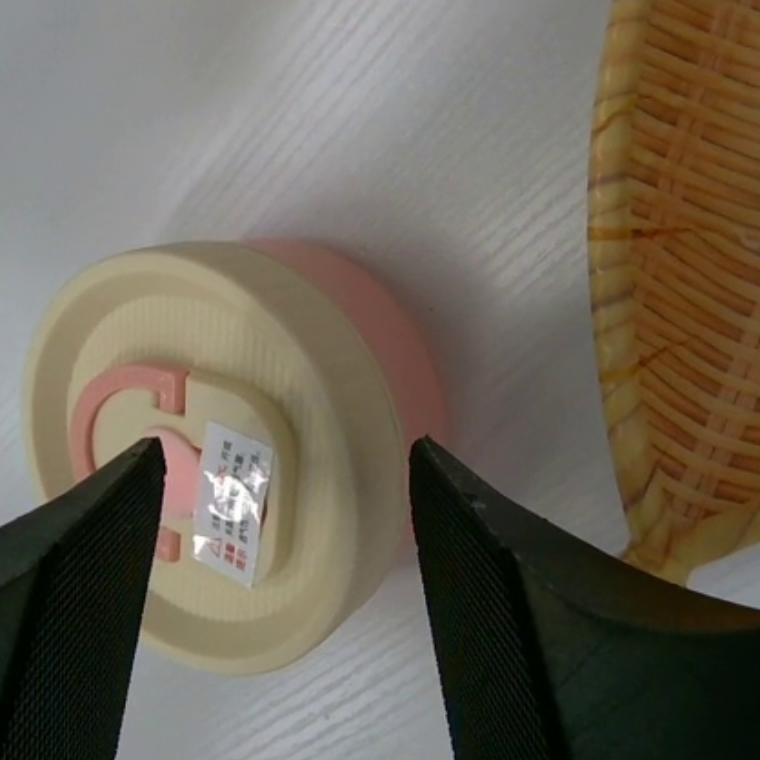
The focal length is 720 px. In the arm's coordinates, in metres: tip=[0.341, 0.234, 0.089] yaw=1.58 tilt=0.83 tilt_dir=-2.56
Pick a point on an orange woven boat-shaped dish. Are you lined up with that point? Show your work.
Orange woven boat-shaped dish: pixel (733, 228)
Spot straight below the gripper: (318, 433)
Error right in the picture ≈ 0.077 m
Error up in the picture ≈ 0.046 m
Picture right, in the arm's axes = (cos(yaw), sin(yaw)) = (cos(1.58), sin(1.58)) = (-0.009, 1.000)
Picture up, in the arm's axes = (-sin(yaw), cos(yaw)) = (-1.000, -0.009)
Move = error right × picture right + error up × picture up = 0.077 × (-0.009, 1.000) + 0.046 × (-1.000, -0.009) = (-0.047, 0.077) m
Target = tip + move = (0.341, 0.234) + (-0.047, 0.077) = (0.294, 0.311) m
Distance to move = √((-0.047)² + 0.077²) = 0.090 m
Lined up (within 0.02 m)? 0.090 ≥ 0.02, so no
